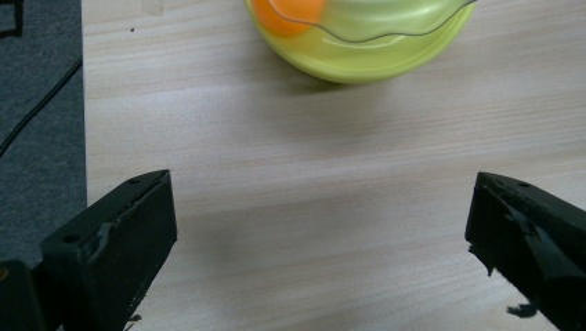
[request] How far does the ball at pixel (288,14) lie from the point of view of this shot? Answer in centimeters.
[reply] The range from the camera to the ball at pixel (288,14) is 9.5 cm.
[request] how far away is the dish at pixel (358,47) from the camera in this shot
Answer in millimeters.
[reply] Relative to the camera, the dish at pixel (358,47) sits at a depth of 98 mm.
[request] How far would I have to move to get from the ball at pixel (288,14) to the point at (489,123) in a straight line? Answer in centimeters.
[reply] The estimated distance from the point at (489,123) to the ball at pixel (288,14) is 11.4 cm.
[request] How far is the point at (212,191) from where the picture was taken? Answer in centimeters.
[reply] Relative to the camera, the point at (212,191) sits at a depth of 13.0 cm.
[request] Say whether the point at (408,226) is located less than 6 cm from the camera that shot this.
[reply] No
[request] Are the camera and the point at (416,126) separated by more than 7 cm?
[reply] Yes
